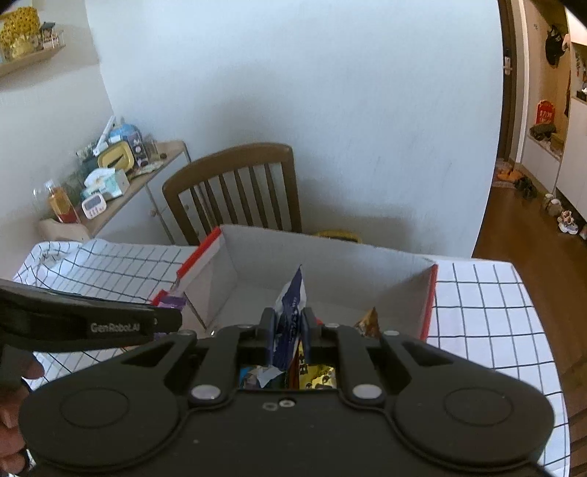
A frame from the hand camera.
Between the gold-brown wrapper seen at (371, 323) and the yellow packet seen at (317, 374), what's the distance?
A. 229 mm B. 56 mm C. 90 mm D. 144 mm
B. 56 mm
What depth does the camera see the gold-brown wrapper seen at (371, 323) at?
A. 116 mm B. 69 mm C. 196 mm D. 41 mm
C. 196 mm
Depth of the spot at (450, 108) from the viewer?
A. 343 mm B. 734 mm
B. 734 mm
